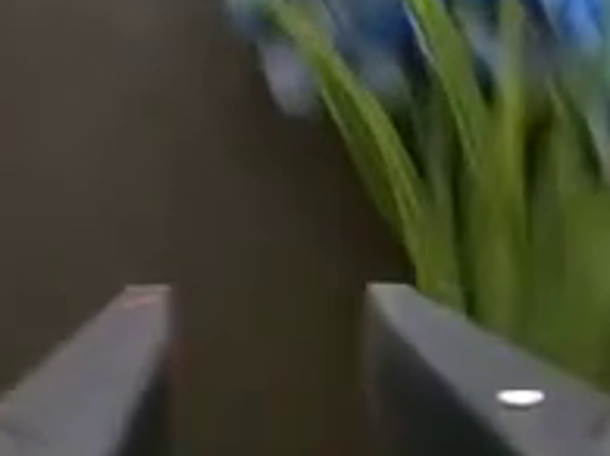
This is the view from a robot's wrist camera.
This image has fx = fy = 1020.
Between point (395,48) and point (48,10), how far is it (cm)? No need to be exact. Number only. 10
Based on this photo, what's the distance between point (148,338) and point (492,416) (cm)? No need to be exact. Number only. 3
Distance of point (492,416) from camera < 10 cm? Yes.
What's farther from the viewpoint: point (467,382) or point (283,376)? point (283,376)
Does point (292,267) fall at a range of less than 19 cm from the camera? No.
